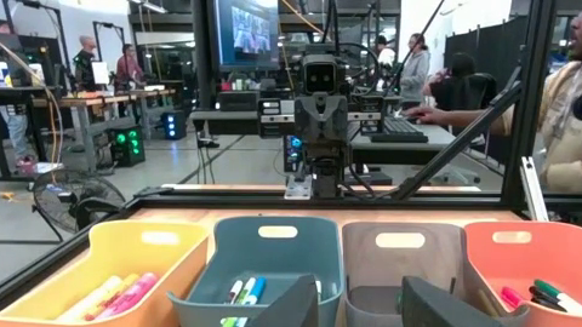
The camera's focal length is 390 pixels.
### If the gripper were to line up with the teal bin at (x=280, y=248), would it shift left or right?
My answer: left.

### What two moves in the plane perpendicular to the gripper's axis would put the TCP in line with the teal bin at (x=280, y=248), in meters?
Move the gripper 0.061 meters left and 0.147 meters down.

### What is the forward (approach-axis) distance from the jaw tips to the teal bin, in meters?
Something like 0.360 meters.

